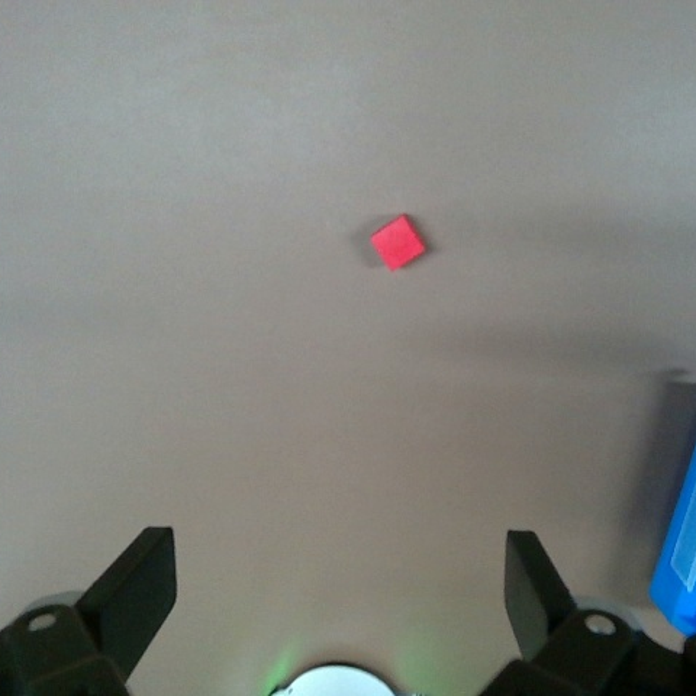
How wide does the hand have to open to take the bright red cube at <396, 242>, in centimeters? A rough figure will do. 4
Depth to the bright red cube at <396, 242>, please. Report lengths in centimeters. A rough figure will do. 48
